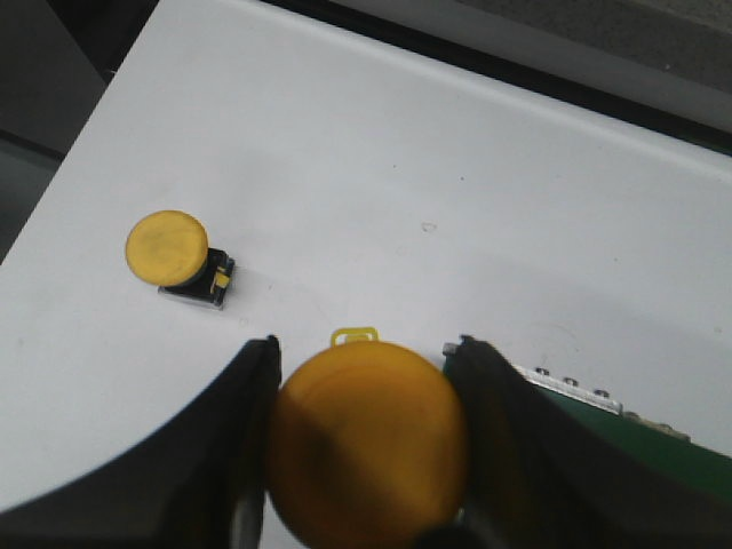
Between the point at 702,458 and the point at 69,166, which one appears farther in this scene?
the point at 69,166

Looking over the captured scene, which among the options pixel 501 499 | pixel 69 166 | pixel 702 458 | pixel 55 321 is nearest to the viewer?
pixel 501 499

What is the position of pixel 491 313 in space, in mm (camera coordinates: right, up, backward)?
(74, -39, -335)

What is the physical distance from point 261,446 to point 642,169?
0.335 metres

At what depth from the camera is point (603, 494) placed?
70 mm

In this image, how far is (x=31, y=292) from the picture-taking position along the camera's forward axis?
33.3 centimetres

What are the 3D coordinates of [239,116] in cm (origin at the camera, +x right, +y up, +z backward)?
(-8.4, 8.8, -37.1)

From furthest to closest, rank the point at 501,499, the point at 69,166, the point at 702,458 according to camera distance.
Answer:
the point at 69,166, the point at 702,458, the point at 501,499

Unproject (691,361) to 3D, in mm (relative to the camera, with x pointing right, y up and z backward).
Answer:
(188, -66, -328)

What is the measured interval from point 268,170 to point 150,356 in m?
0.132

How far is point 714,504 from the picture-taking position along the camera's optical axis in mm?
68

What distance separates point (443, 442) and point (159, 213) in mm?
206

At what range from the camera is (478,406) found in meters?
0.110

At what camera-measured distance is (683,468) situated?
9.63 inches

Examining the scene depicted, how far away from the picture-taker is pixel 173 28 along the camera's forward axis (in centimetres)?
39.1

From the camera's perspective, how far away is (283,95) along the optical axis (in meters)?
0.377

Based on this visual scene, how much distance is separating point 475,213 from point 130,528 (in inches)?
12.31

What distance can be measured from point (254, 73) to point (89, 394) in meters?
0.224

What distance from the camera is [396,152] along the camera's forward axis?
36.5 cm

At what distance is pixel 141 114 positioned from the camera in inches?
14.55

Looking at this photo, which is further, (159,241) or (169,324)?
(169,324)

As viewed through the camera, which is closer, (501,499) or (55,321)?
(501,499)

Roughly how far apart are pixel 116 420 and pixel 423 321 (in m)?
0.181
